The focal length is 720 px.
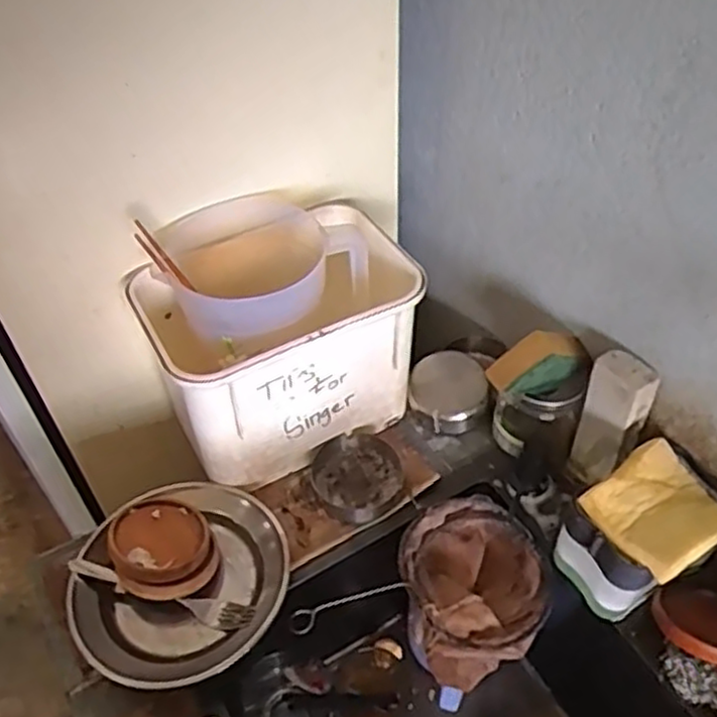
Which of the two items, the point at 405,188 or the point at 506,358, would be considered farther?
the point at 405,188

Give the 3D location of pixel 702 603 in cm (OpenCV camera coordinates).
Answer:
(32.4, 23.1, 69.5)

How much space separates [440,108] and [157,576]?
1.948ft

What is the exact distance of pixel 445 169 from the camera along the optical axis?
88.0cm

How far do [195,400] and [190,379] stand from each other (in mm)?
30

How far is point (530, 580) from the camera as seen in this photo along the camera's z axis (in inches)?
28.27

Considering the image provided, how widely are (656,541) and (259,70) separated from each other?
1.877ft

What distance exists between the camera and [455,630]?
0.68 meters

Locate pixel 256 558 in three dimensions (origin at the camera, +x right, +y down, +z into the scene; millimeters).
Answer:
(-104, 203, 732)

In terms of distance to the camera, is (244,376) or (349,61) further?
(349,61)

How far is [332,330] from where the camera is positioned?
69.1 cm

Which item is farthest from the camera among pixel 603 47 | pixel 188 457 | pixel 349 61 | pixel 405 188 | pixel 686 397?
pixel 188 457

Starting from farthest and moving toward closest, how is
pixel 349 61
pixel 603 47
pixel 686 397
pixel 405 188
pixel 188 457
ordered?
1. pixel 188 457
2. pixel 405 188
3. pixel 349 61
4. pixel 686 397
5. pixel 603 47

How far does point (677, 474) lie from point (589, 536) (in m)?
0.10

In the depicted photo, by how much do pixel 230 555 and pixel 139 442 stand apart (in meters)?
0.65

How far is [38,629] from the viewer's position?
169.1 cm

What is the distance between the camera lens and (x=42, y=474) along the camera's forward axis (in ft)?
2.91

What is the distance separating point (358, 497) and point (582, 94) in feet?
1.50

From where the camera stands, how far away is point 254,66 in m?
0.70

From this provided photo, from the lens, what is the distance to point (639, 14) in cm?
55.6

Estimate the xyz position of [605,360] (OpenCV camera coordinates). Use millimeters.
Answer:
(240, 2, 709)

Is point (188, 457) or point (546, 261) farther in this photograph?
point (188, 457)

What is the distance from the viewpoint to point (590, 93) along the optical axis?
0.63m
